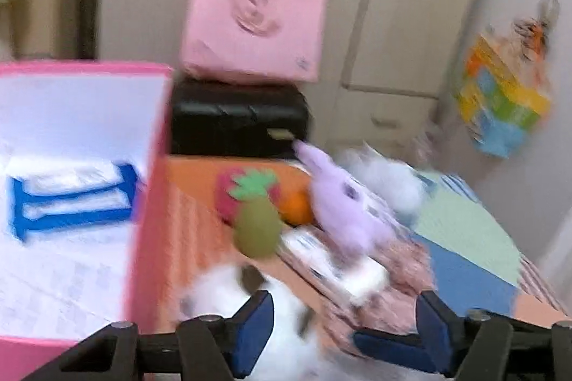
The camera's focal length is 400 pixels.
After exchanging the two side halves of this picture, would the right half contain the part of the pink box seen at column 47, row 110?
Yes
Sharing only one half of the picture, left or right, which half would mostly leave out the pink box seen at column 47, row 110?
Right
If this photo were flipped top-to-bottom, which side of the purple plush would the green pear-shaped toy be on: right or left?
Left
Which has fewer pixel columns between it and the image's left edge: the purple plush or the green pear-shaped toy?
The green pear-shaped toy
